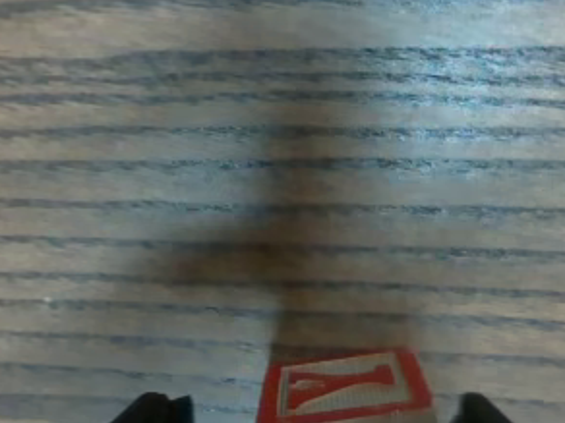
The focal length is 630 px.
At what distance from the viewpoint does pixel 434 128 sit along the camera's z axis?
12.2 cm

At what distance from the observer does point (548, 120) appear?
0.397ft

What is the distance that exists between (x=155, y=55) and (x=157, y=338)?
0.057 m

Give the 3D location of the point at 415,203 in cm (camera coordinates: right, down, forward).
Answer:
(2.6, -0.2, 12.4)

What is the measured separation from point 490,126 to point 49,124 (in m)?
0.087

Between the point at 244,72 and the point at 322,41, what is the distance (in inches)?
0.64

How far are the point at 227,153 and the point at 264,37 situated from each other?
24 millimetres

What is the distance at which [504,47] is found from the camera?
0.120 m

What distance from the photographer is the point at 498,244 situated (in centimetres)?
12.4

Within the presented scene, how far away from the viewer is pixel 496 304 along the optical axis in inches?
4.95

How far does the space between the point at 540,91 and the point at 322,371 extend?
0.069m

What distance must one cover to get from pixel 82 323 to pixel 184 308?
22mm

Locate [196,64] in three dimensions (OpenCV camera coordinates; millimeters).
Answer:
(-17, -29, 123)

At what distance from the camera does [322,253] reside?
0.127 m

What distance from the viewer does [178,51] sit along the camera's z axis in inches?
4.85

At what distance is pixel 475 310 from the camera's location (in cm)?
12.6

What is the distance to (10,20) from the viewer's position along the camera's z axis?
0.407 feet

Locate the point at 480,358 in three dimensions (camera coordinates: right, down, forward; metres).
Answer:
(0.041, 0.030, 0.127)
